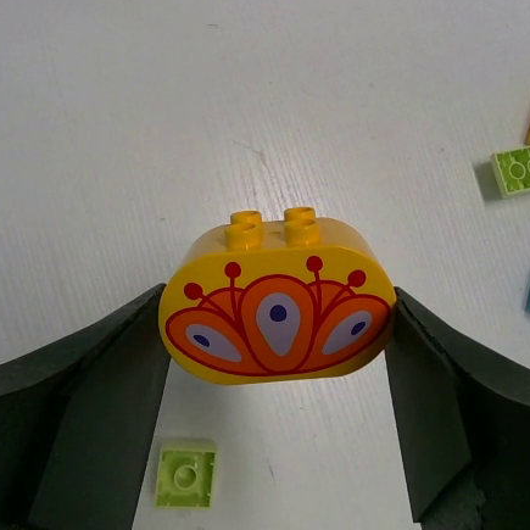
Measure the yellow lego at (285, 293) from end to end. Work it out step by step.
True size ≈ 6.0 cm
Opposite edges: (160, 303), (392, 285)
Apparent size = sqrt((392 - 160)^2 + (303 - 285)^2) = 233 px
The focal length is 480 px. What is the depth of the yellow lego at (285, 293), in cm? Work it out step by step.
Distance = focal length * true size / apparent size = 480 * 6.0 / 233 = 12.4 cm
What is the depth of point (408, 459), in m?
0.116
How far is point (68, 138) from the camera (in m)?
0.305
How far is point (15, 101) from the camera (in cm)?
30.2
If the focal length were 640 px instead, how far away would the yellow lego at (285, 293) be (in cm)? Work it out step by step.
Distance = focal length * true size / apparent size = 640 * 6.0 / 233 = 16.5 cm
